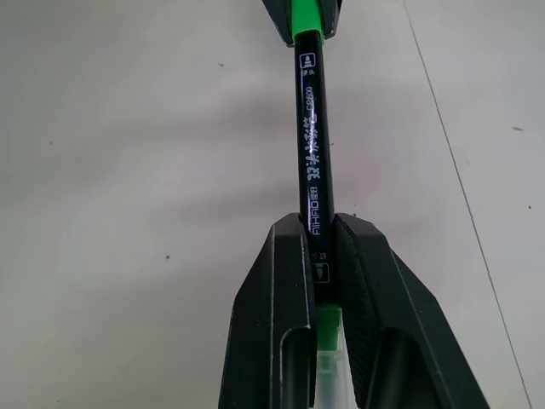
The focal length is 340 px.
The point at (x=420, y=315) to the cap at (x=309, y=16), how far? 93 millimetres
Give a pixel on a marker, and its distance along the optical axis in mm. (x=314, y=170), 94 millimetres
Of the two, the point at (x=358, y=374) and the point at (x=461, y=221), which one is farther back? The point at (x=461, y=221)
